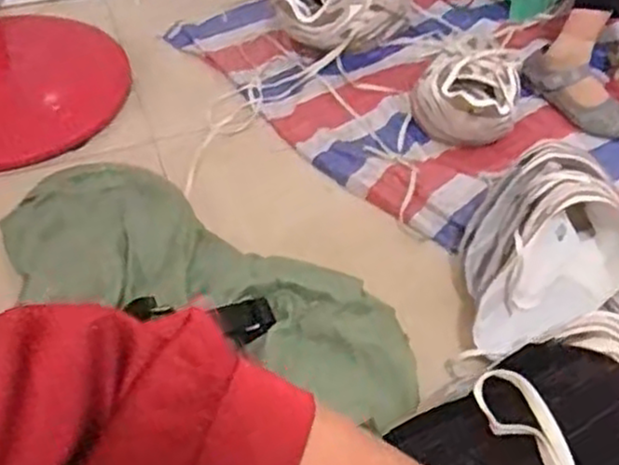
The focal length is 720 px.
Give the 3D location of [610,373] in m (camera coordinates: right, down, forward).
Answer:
(0.180, 0.085, 0.427)

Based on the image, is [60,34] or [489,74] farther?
[60,34]

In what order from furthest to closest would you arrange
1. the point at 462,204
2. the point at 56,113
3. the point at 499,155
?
the point at 56,113
the point at 499,155
the point at 462,204

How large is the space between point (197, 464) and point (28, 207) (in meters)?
0.980

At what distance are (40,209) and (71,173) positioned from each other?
0.079m

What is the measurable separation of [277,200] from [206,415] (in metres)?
0.877

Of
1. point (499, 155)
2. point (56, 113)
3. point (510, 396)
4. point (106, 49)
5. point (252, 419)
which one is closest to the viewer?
point (252, 419)

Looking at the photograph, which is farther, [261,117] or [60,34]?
[60,34]

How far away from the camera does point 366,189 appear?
1161mm

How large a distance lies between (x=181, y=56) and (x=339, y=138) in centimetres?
48.9

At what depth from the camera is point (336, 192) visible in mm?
1154

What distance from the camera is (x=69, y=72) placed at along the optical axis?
4.945 ft

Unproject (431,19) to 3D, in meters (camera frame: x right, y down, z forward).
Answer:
(0.261, -0.458, 1.509)

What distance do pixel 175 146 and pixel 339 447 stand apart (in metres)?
1.077

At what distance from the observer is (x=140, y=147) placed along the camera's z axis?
131.7 centimetres

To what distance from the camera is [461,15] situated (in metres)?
1.528

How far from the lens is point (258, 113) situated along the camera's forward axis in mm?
1331

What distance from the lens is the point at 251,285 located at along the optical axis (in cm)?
96.6

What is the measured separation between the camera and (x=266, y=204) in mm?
1139

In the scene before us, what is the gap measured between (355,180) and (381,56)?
391 mm

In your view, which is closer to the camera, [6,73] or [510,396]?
[510,396]

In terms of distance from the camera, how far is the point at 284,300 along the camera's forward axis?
37.72 inches

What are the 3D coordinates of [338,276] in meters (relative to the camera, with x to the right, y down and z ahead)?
(0.043, 0.061, 1.029)
